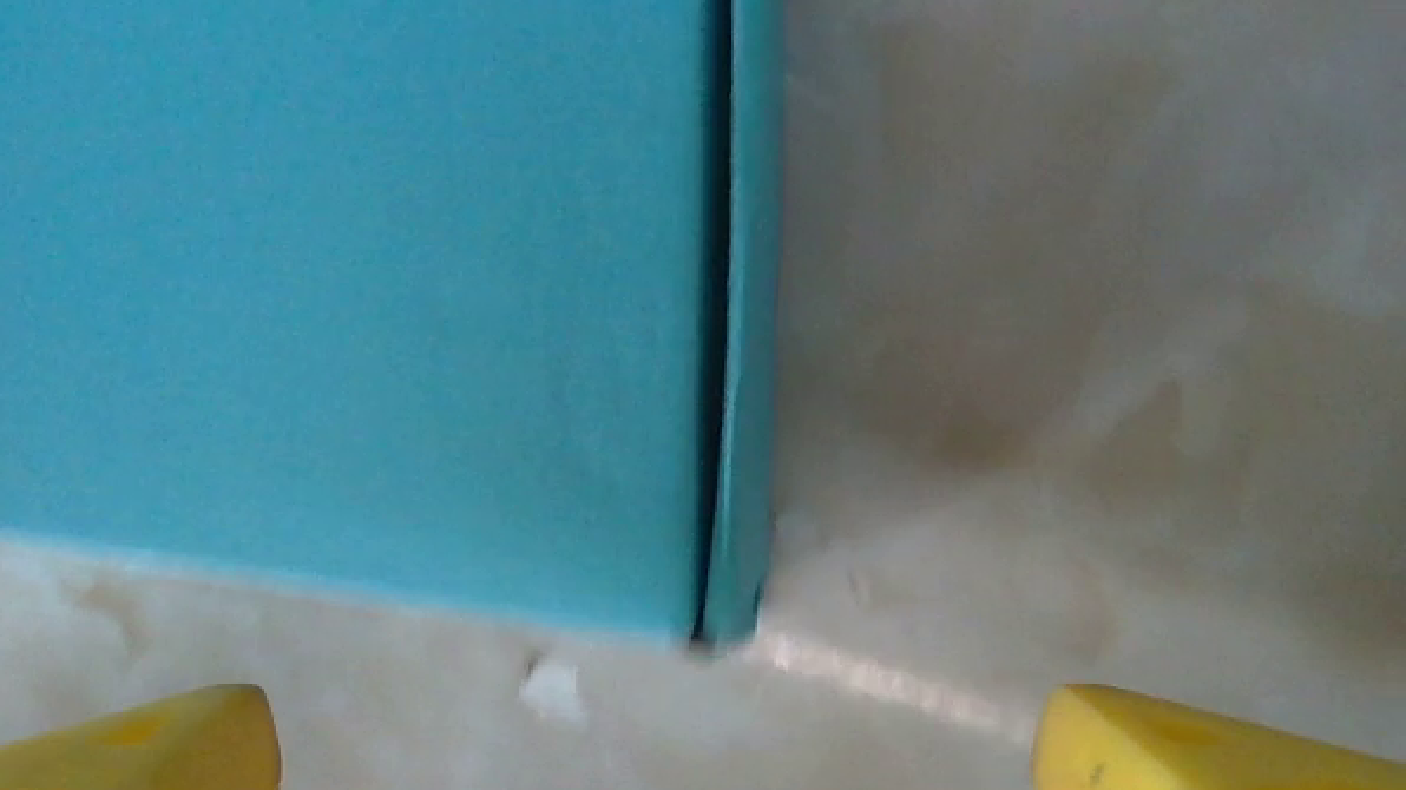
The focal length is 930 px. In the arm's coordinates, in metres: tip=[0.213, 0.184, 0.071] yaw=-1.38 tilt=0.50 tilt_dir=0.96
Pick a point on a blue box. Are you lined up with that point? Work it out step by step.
Blue box: at (338, 142)
Where the gripper would land: (780, 574)
Offset right in the picture ≈ -0.072 m
Offset up in the picture ≈ 0.069 m
Picture right, in the arm's axes = (cos(yaw), sin(yaw)) = (cos(-1.38), sin(-1.38)) = (0.190, -0.982)
Picture up, in the arm's axes = (-sin(yaw), cos(yaw)) = (0.982, 0.190)
Move = offset right × picture right + offset up × picture up = -0.072 × (0.190, -0.982) + 0.069 × (0.982, 0.190) = (0.054, 0.084) m
New position = tip + move = (0.213, 0.184) + (0.054, 0.084) = (0.267, 0.268) m
Length of the move = √(0.054² + 0.084²) = 0.100 m
Lined up (within 0.02 m)? 0.100 ≥ 0.02, so no
